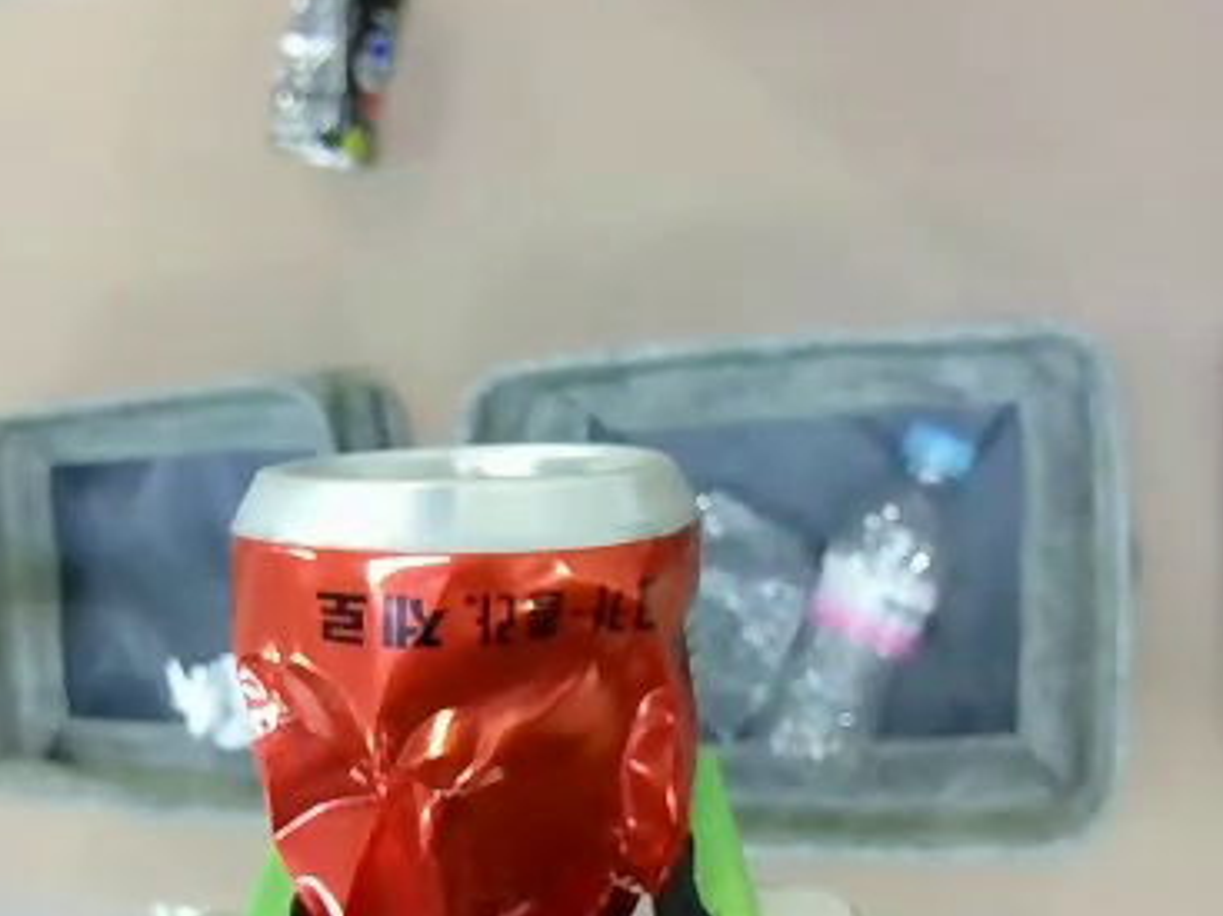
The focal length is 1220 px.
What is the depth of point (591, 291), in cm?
60.0
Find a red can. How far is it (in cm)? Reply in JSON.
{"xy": [458, 641], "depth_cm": 11.1}
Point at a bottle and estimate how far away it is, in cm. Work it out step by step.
Pixel: (881, 577)
Edges: (821, 768), (929, 425)
Size in pixels = sqrt((929 - 821)^2 + (768 - 425)^2) = 360 px
True size: about 16.3 cm
Distance from the camera = focal length * true size / size in pixels = 1220 * 16.3 / 360 = 55.2 cm
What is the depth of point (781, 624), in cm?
55.3
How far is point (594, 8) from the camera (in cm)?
58.7
